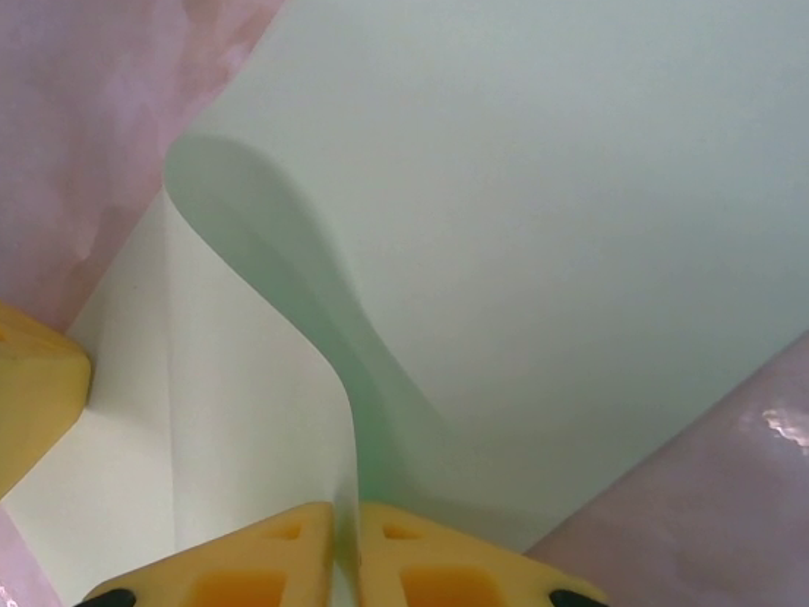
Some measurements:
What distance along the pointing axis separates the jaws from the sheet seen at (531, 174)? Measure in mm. About 19 millimeters.
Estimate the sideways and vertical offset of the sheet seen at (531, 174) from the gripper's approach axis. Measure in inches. 1.1 inches to the right / 2.1 inches up.
